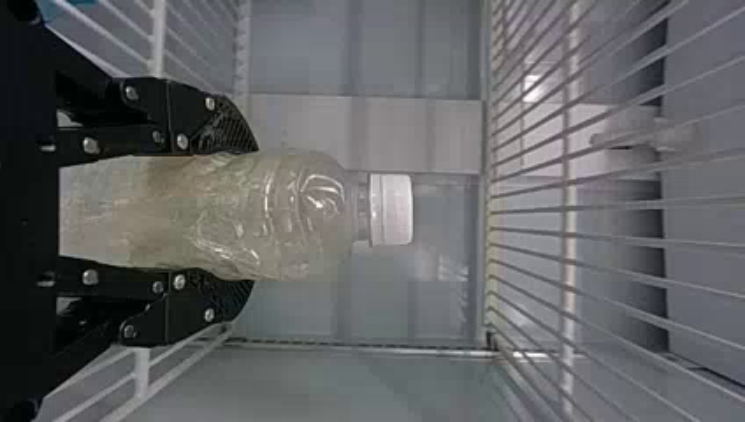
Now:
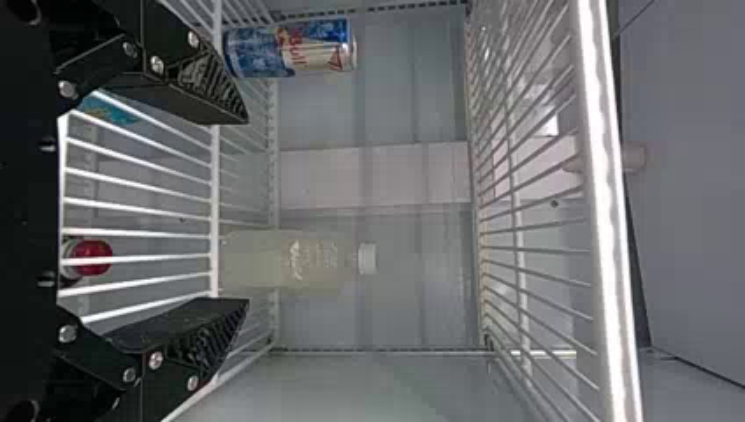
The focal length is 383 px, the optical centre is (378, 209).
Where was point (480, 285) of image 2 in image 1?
[485, 274]
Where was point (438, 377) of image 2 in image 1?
[440, 387]
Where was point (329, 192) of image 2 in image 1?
[309, 149]
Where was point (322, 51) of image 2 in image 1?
out of view
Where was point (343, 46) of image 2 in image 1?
out of view
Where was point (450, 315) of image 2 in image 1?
[445, 306]
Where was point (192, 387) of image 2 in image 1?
on the gripper
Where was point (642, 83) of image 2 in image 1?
[700, 45]
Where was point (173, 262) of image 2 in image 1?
hidden
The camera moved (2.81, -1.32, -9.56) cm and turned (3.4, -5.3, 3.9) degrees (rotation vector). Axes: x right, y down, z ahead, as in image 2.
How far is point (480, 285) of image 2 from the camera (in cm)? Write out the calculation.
Same point in image 1: (485, 274)
Lens distortion: small
Without the rotation = (485, 274) rotated by (-3.4, 5.3, -3.9) degrees = (531, 291)
Disparity in x = 531 - 480 = 51 px
Pixels from centre = 531 - 378 = 153 px
Depth = (focal length * move right - pixels from centre * move ahead) / disparity = (383 * 2.81 - 153 * (-9.56)) / 51 = (1076.23 - (-1462.68)) / 51 = 2538.91 / 51 = 49.8 cm
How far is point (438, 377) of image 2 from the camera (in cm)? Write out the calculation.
Same point in image 1: (440, 387)
Lens distortion: small
Without the rotation = (440, 387) rotated by (-3.4, 5.3, -3.9) degrees = (493, 414)
Disparity in x = 493 - 438 = 55 px
Pixels from centre = 493 - 378 = 115 px
Depth = (focal length * move right - pixels from centre * move ahead) / disparity = (383 * 2.81 - 115 * (-9.56)) / 55 = (1076.23 - (-1099.4)) / 55 = 2175.63 / 55 = 39.6 cm
